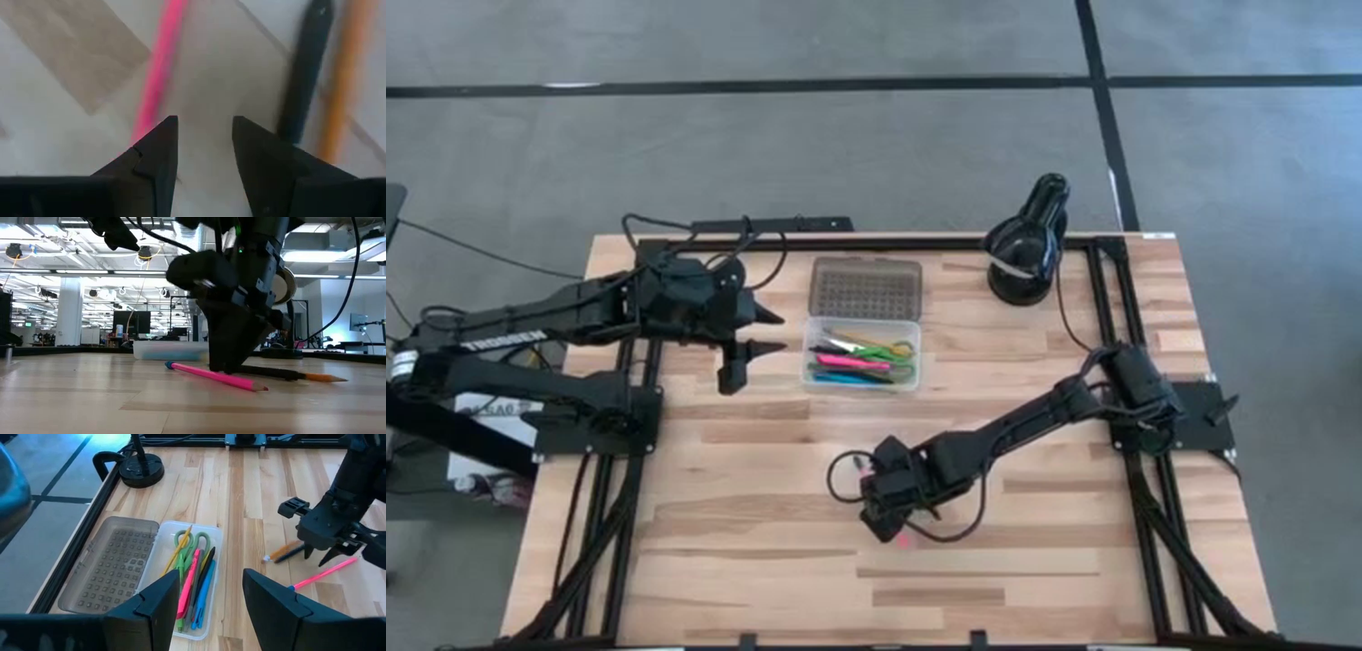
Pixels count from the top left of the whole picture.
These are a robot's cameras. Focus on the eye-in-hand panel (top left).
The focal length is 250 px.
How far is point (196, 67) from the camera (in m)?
0.113
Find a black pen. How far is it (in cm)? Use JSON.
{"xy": [307, 58], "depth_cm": 10.2}
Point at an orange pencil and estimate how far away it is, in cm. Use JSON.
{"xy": [351, 58], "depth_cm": 9.9}
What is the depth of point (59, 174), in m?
0.135
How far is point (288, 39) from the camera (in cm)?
10.3
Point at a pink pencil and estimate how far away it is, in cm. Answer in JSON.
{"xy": [163, 35], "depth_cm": 11.3}
